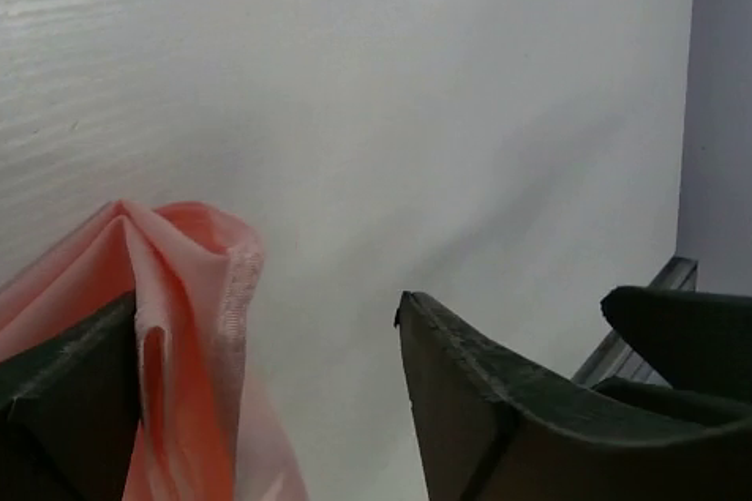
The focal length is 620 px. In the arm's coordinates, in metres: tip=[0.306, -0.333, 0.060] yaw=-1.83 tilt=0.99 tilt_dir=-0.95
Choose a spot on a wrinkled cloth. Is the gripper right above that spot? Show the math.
Wrinkled cloth: pixel (203, 427)
Spot straight below the gripper: (159, 266)
Offset right in the image ≈ -0.017 m (measured parallel to the ground, though from here the point appears right of the landing spot)
Offset up in the image ≈ -0.029 m
Image right, in the arm's axes = (cos(yaw), sin(yaw)) = (cos(-1.83), sin(-1.83)) = (-0.256, -0.967)
Image up, in the arm's axes = (-sin(yaw), cos(yaw)) = (0.967, -0.256)
Move = offset right · image right + offset up · image up = -0.017 · (-0.256, -0.967) + (-0.029) · (0.967, -0.256) = (-0.024, 0.024) m
Target = tip + move = (0.306, -0.333) + (-0.024, 0.024) = (0.282, -0.309) m
Length of the move = √((-0.024)² + 0.024²) = 0.034 m
Lined up (within 0.02 m)? 0.034 ≥ 0.02, so no
